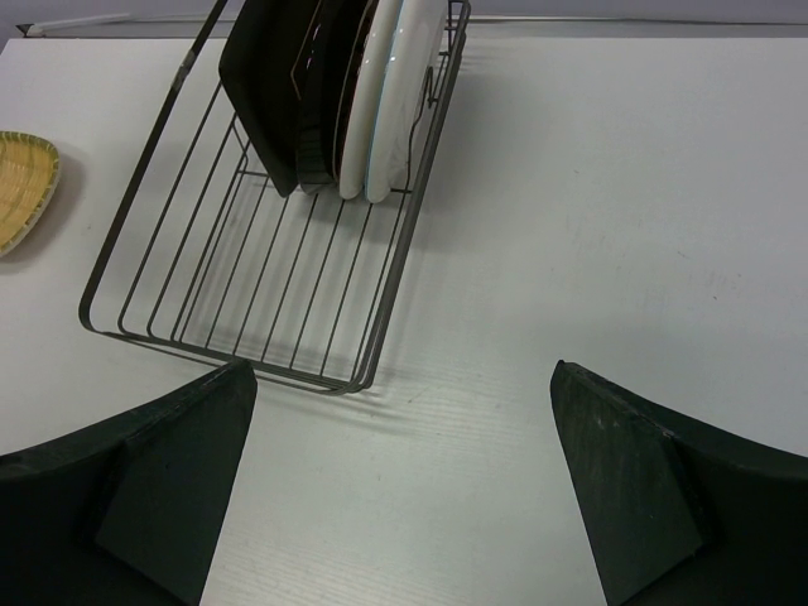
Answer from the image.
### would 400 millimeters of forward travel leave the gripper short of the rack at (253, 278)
No

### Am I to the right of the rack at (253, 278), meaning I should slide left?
Yes

